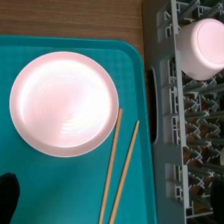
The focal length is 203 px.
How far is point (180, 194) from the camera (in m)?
0.33
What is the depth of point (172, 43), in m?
0.34
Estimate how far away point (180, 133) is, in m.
0.33
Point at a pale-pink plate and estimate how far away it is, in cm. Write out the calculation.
Position in the image: (64, 103)
Edge pixels: (9, 104), (118, 104)
Apparent size = 118 - 9 = 109 px
Real size: about 18.8 cm
Depth = focal length * real size / apparent size = 203 * 18.8 / 109 = 35.0 cm
